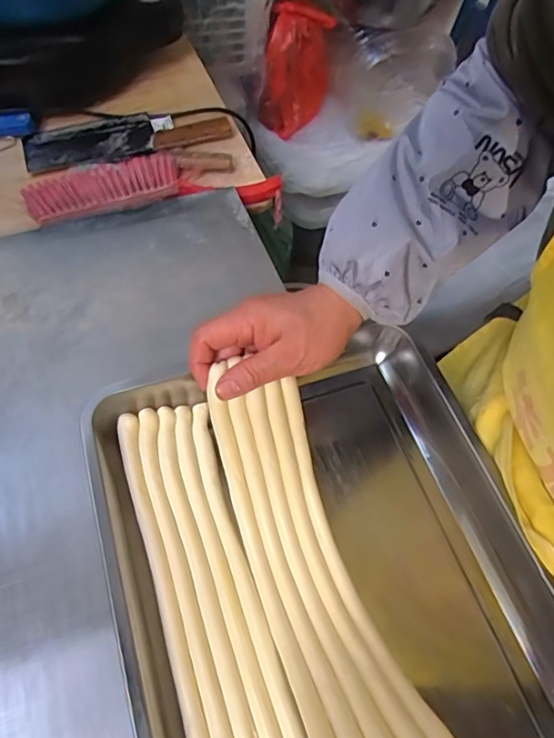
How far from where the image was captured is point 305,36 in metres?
1.146

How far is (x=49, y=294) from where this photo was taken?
1.919ft

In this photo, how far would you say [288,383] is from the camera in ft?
1.408

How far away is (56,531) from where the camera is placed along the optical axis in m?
0.482

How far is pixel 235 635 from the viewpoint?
43.3 cm

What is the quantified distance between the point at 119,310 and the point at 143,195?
0.635 ft

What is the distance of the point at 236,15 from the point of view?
109.8 centimetres

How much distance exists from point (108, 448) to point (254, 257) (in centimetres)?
29.7

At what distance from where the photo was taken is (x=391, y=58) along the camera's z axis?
1046 millimetres

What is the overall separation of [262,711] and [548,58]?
48.3cm

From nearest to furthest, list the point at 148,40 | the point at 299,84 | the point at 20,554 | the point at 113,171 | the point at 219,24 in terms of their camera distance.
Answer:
1. the point at 20,554
2. the point at 113,171
3. the point at 148,40
4. the point at 219,24
5. the point at 299,84

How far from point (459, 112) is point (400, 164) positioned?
2.07 inches

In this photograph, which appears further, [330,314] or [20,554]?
[20,554]

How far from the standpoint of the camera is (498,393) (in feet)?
1.614

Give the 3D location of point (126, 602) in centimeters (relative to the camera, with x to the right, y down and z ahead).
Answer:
(-12.7, 19.7, 44.4)

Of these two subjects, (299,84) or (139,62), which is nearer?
(139,62)

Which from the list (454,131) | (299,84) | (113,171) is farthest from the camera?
(299,84)

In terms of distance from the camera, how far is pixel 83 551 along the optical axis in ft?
1.562

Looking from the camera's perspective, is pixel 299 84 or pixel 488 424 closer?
pixel 488 424

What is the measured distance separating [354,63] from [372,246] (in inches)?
39.51

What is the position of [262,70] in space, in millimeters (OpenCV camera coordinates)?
(-33, -656, 1151)

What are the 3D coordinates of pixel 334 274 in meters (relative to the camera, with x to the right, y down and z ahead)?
(0.045, -0.076, 0.426)

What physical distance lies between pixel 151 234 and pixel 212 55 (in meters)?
0.727
